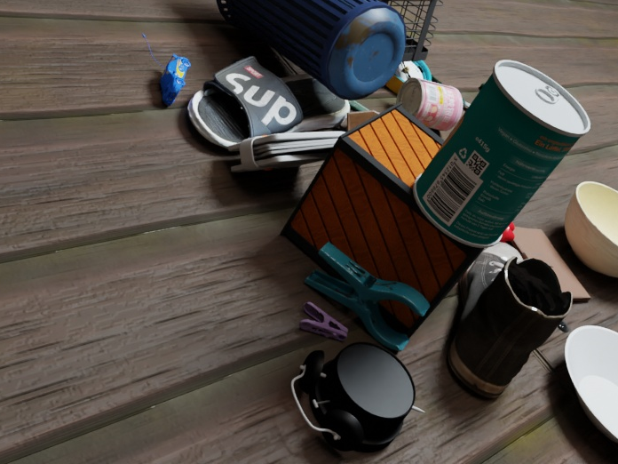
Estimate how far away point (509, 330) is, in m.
0.84
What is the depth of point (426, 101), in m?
1.15
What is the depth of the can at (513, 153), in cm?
75.0
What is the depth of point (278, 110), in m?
0.97
